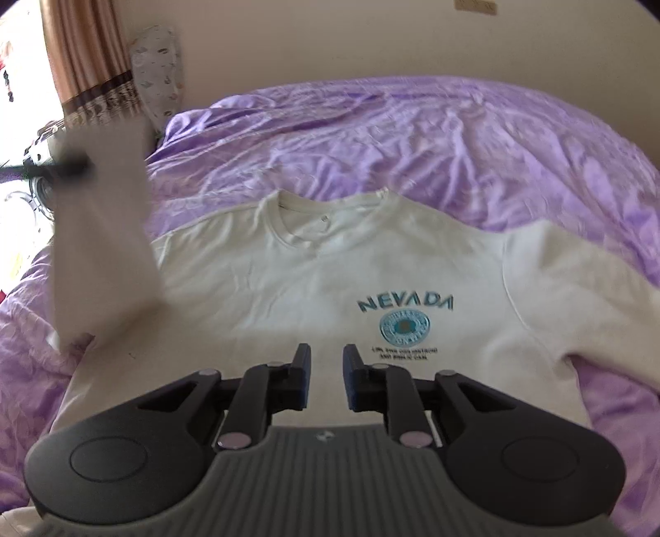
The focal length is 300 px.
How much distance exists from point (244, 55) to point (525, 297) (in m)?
1.929

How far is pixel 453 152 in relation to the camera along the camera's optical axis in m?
0.489

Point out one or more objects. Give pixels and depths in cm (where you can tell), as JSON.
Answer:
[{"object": "striped brown curtain", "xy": [83, 62]}, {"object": "patterned cushion", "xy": [158, 74], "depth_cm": 139.2}, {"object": "cream wall", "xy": [330, 37], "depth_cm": 135.0}, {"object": "white sweatshirt", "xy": [338, 288], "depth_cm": 32.7}, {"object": "purple bedspread", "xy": [412, 136], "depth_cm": 56.4}]

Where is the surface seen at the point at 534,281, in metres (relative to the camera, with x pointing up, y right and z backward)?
(-0.004, 0.203, -0.253)

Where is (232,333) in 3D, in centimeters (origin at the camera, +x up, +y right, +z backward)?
(-5.7, -9.5, -30.4)

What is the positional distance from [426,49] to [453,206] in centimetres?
150.7

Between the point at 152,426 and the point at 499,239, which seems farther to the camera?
the point at 499,239

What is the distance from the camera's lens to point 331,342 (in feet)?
0.913

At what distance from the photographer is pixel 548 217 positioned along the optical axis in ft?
1.057

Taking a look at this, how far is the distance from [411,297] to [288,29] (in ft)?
5.855

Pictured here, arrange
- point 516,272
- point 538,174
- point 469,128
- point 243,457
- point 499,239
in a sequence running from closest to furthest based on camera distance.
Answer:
point 243,457 < point 516,272 < point 499,239 < point 538,174 < point 469,128

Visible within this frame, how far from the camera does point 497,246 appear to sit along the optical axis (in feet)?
1.071

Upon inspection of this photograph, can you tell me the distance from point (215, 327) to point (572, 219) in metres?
0.457

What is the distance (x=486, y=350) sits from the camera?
0.762ft

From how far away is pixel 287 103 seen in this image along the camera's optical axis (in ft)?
2.701

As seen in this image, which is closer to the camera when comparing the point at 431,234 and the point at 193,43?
the point at 431,234

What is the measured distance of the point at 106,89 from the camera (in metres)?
1.144

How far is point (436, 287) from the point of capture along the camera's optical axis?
30.4 centimetres
